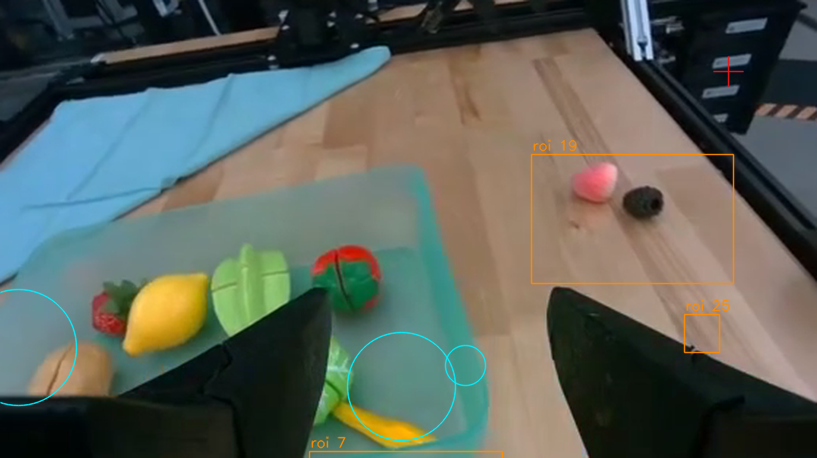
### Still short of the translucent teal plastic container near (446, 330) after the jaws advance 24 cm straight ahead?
No.

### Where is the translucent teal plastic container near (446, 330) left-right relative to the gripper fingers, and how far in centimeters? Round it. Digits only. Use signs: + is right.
2

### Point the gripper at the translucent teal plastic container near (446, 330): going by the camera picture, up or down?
down

